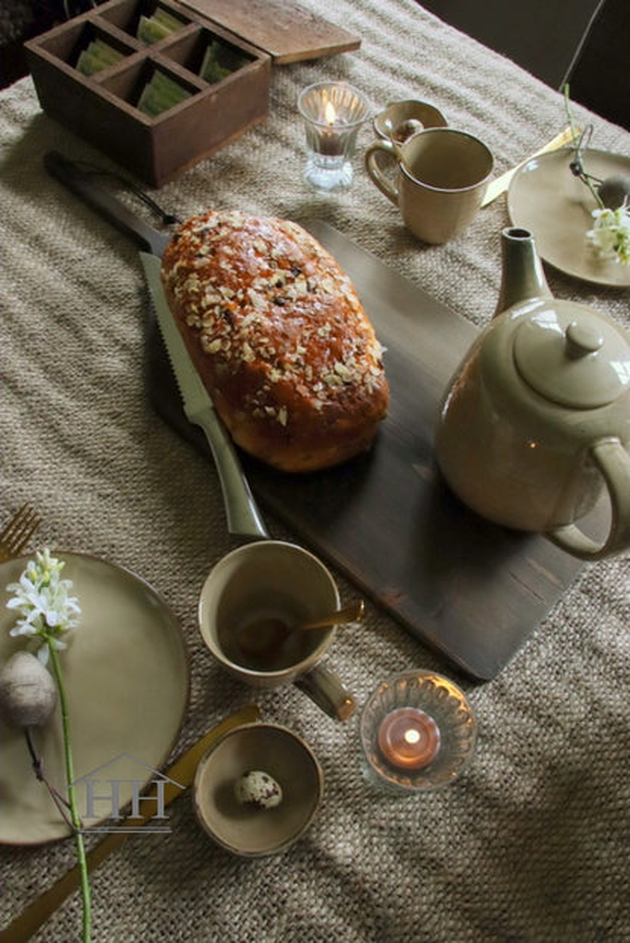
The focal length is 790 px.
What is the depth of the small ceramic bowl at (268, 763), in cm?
53.3
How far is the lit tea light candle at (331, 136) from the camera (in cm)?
97.1
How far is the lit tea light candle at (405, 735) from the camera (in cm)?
58.7
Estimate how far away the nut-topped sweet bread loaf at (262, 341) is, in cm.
71.4
